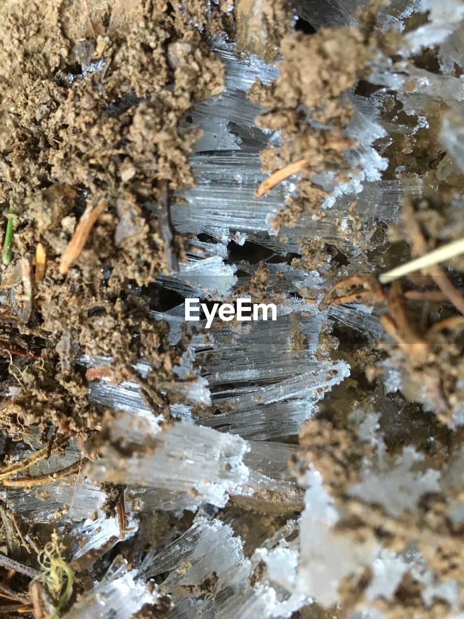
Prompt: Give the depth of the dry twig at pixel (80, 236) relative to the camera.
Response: about 15.2 cm

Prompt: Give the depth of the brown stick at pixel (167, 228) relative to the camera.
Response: about 15.6 cm

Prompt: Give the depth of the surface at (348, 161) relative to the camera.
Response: about 15.3 cm

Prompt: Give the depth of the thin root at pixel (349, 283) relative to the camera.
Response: about 15.9 cm

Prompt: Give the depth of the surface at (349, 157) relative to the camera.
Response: about 15.3 cm

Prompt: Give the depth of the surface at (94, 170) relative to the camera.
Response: about 15.3 cm

